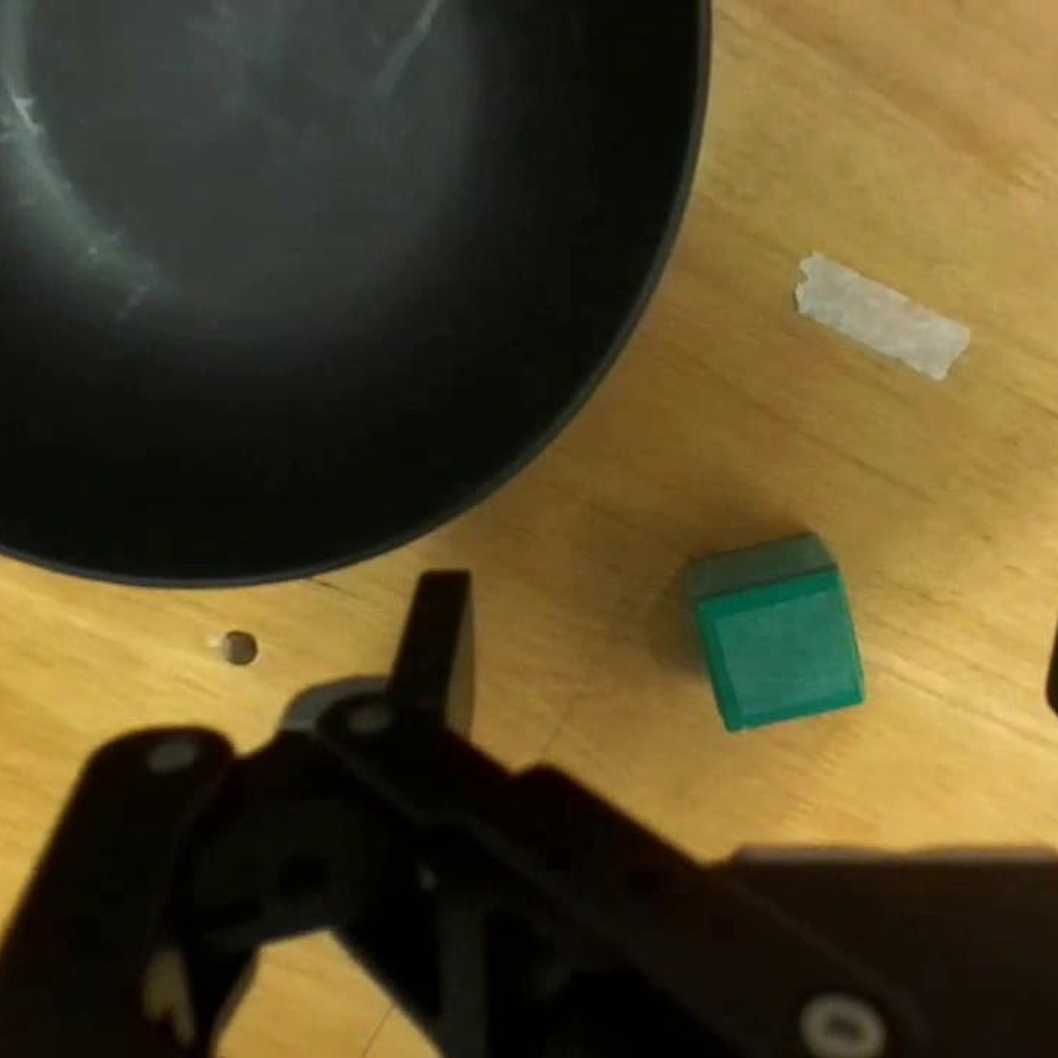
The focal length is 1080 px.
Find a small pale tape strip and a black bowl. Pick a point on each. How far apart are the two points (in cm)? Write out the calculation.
Small pale tape strip: at (883, 316), depth ≈ 23.9 cm
Black bowl: at (454, 426), depth ≈ 21.2 cm
Offset across the image ≈ 9.6 cm
Depth offset = 23.9 − 21.2 = 2.7 cm
Straight-line distance = √(offset across the image² + depth offset²) = √(9.6² + 2.7²) = 10.0 cm
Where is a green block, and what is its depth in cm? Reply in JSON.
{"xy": [783, 645], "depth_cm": 23.1}
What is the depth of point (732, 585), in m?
0.235
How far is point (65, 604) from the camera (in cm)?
26.4
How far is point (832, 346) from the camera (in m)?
0.242
